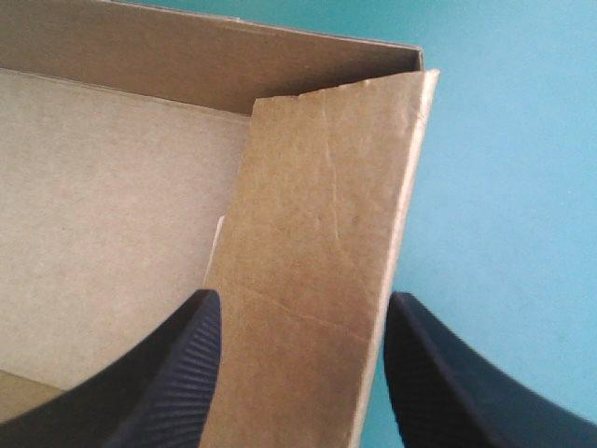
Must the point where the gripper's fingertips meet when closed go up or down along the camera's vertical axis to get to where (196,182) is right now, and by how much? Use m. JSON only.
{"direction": "up", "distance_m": 0.044}

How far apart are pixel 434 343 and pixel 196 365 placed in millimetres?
49

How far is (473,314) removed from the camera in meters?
0.24

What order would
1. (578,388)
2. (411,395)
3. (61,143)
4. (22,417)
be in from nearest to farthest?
(22,417)
(411,395)
(578,388)
(61,143)

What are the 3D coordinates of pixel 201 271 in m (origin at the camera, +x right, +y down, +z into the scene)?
(-0.054, 0.039, 0.260)

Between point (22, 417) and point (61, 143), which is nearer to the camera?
point (22, 417)

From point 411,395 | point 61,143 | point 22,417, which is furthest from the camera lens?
point 61,143

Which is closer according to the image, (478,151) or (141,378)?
(141,378)

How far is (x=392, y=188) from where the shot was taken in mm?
140

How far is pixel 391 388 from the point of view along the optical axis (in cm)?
11.3

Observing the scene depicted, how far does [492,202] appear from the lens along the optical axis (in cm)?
25.0

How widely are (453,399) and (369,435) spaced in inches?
7.45

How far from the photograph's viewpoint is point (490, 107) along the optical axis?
10.10 inches

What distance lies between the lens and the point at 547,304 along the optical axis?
239 mm

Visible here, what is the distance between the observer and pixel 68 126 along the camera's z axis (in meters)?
0.28

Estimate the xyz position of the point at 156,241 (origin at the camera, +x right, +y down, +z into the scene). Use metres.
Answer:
(-0.081, 0.022, 0.265)

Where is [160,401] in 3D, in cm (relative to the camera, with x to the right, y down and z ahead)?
(-2.2, 3.2, 7.5)

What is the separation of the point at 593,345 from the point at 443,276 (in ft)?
0.26

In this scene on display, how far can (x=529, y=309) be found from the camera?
24.0 cm

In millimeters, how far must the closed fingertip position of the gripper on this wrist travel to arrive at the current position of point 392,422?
152

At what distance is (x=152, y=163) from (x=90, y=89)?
0.205 ft

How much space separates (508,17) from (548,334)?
174 mm

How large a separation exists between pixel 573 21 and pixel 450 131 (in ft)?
0.30

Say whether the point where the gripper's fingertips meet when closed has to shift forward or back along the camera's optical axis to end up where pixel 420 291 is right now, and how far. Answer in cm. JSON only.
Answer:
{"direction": "forward", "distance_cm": 12.5}

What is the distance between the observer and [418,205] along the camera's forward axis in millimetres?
254

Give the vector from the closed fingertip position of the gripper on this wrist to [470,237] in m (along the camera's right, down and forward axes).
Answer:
(0.092, -0.013, 0.126)
